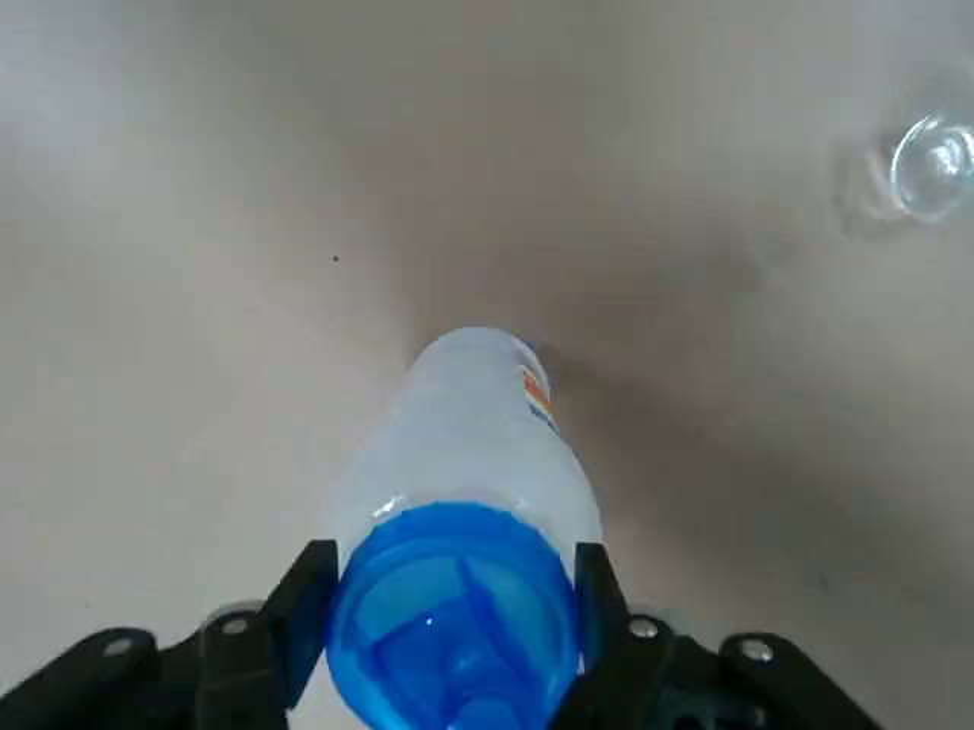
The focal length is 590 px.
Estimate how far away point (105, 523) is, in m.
0.393
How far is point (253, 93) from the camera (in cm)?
33.8
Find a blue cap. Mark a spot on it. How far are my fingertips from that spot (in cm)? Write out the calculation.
Where the fingertips would meet: pixel (458, 564), depth ~ 15.6 cm
Blue cap: pixel (451, 634), depth ~ 11.9 cm
Forward = object depth - fingertip depth = 11.9 - 15.6 = -3.7 cm
Right of the fingertips ~ 0.0 cm
Down from the fingertips ~ 0.2 cm
Distance = sqrt(forward**2 + right**2 + down**2) = sqrt((-3.7)**2 + 0.0**2 + 0.2**2) = 3.7 cm
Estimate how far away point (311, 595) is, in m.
0.125
